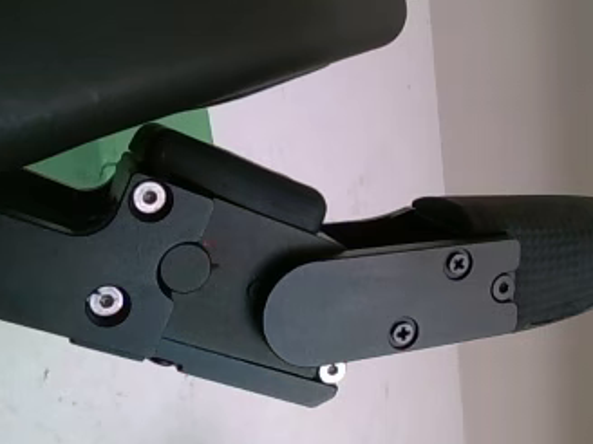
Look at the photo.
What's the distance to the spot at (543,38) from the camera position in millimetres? 466
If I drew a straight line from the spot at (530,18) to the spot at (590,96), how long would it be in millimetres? 66
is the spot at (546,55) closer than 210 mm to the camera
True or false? False.
